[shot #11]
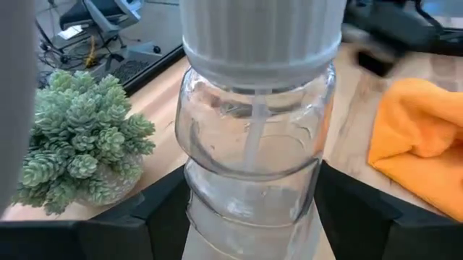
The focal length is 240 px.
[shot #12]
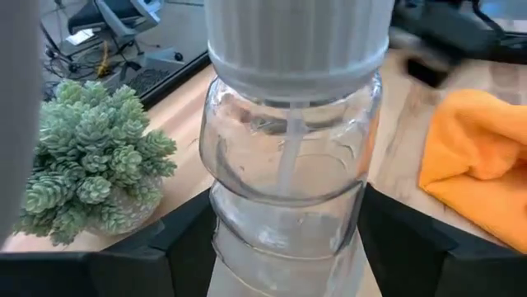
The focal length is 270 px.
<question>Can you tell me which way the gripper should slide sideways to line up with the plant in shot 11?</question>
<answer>Left.</answer>
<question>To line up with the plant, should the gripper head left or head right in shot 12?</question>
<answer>Left.</answer>
